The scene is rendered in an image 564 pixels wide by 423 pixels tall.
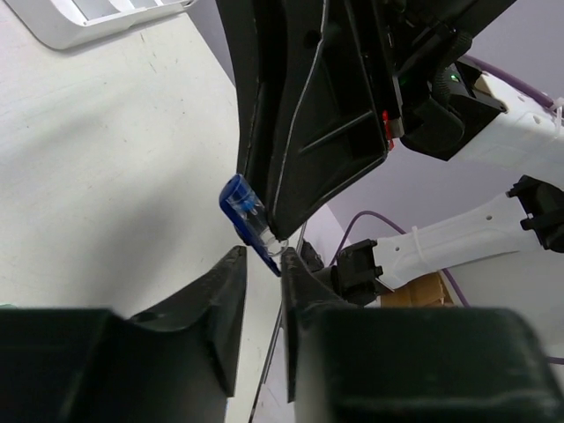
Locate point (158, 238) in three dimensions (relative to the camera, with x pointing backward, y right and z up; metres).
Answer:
(-0.369, -0.125, -0.025)

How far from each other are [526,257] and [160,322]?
1092mm

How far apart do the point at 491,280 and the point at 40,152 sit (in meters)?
1.086

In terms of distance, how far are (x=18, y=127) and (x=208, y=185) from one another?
228mm

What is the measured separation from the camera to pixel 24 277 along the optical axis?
250 mm

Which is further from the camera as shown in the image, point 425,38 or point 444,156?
point 444,156

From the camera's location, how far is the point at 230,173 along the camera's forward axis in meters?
0.529

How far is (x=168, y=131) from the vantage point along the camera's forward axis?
441mm

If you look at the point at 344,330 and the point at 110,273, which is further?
the point at 110,273

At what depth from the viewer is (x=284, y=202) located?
12.8 centimetres

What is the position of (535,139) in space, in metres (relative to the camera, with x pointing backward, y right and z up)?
(-0.283, 0.215, 0.062)

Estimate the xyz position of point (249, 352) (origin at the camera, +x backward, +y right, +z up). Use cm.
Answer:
(-43.0, -3.2, -17.1)

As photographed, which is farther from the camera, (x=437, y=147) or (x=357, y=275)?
(x=357, y=275)

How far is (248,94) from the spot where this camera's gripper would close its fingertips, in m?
0.069

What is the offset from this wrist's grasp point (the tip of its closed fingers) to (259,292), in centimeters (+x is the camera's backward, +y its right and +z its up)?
(-34.0, -1.7, -9.2)

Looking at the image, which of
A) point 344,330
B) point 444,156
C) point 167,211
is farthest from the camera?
point 167,211

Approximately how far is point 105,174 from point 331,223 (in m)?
0.574

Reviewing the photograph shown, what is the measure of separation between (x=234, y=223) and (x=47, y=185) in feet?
0.787

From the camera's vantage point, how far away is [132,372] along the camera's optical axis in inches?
1.59

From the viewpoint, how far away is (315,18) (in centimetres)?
13.6

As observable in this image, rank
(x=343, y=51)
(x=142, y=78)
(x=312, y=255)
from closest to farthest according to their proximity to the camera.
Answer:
(x=343, y=51) < (x=142, y=78) < (x=312, y=255)

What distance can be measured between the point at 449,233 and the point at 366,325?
1.554ft

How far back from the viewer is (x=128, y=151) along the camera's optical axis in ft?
1.226

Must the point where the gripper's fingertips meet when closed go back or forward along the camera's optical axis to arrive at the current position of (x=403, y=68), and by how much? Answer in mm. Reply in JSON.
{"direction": "forward", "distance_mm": 90}

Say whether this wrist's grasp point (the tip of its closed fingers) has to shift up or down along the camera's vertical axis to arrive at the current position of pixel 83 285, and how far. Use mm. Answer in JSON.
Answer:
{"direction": "down", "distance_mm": 41}

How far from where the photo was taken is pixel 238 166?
0.141 meters

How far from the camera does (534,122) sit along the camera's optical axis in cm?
27.5
